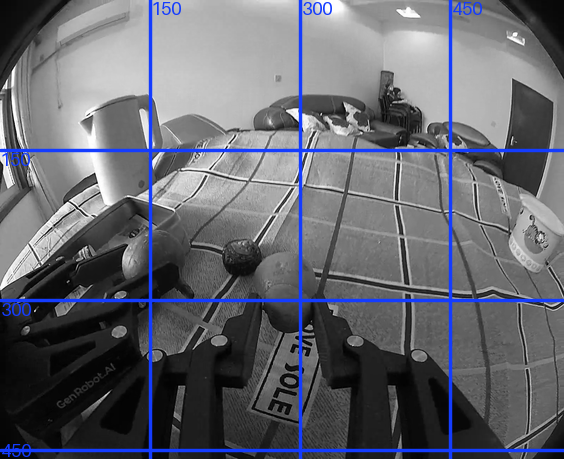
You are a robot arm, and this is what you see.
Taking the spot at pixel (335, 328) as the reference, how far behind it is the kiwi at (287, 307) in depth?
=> Roughly 0.023 m farther from the camera.
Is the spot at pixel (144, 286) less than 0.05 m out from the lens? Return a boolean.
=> false
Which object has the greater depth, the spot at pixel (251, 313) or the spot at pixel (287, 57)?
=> The spot at pixel (287, 57) is more distant.
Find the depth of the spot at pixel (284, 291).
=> Looks like 0.112 m.
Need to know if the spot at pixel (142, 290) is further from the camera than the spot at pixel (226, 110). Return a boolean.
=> false
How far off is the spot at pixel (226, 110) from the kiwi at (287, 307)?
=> My estimate is 2.515 m.
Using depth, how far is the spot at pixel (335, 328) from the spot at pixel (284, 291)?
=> My estimate is 0.037 m.
